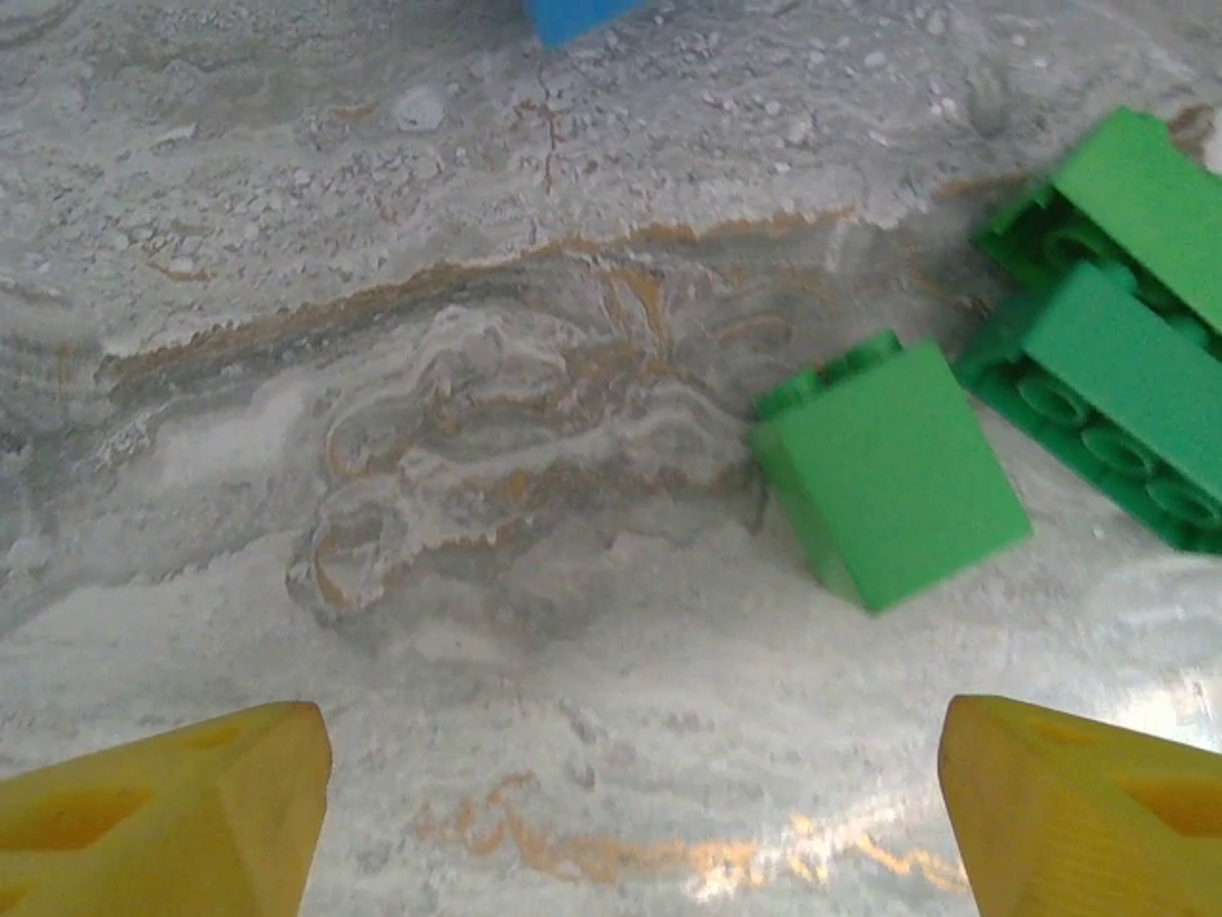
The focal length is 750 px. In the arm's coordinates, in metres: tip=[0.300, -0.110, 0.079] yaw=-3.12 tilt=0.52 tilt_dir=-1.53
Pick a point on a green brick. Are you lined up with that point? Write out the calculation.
Green brick: pixel (888, 469)
Going straight down, the gripper lands at: (635, 647)
Error right in the picture ≈ 0.044 m
Error up in the picture ≈ 0.035 m
Picture right, in the arm's axes = (cos(yaw), sin(yaw)) = (cos(-3.12), sin(-3.12)) = (-1.000, -0.022)
Picture up, in the arm's axes = (-sin(yaw), cos(yaw)) = (0.022, -1.000)
Move = error right × picture right + error up × picture up = 0.044 × (-1.000, -0.022) + 0.035 × (0.022, -1.000) = (-0.043, -0.036) m
New position = tip + move = (0.300, -0.110) + (-0.043, -0.036) = (0.257, -0.146) m
Distance to move = √((-0.043)² + (-0.036)²) = 0.056 m
Lined up (within 0.02 m)? 0.056 ≥ 0.02, so no
